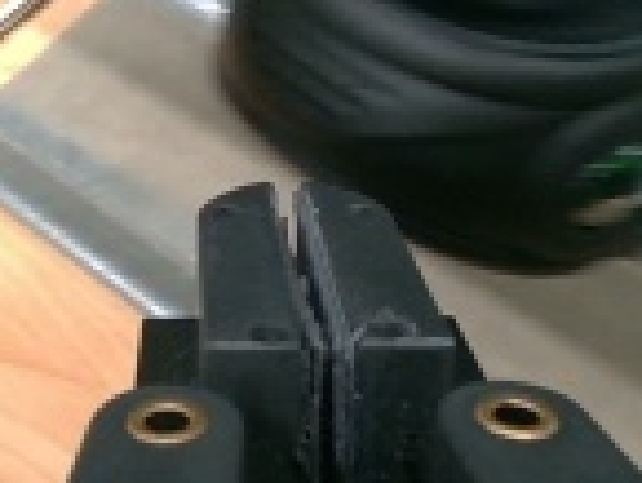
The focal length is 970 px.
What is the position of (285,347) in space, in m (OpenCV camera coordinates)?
(-0.003, 0.008, 0.077)

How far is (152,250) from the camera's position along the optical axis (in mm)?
370

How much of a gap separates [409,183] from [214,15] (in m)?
0.052

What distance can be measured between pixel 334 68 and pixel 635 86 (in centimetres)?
4.0

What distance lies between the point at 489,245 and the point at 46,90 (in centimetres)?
31.5

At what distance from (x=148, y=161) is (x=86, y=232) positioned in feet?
0.134

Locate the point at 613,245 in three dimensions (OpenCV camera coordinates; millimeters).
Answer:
(42, 0, 145)

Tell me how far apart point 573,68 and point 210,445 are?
0.277 feet

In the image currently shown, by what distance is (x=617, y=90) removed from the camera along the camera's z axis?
0.434ft

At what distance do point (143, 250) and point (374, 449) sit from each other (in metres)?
0.300

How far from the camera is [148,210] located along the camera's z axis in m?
0.381

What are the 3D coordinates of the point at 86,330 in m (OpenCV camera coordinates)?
(-0.088, 0.033, 0.354)

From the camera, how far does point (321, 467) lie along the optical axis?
0.082 meters

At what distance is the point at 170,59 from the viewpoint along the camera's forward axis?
422mm

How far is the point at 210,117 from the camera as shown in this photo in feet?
1.323

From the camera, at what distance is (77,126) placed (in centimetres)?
40.6

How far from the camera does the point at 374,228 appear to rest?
3.84 inches

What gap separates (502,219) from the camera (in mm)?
142
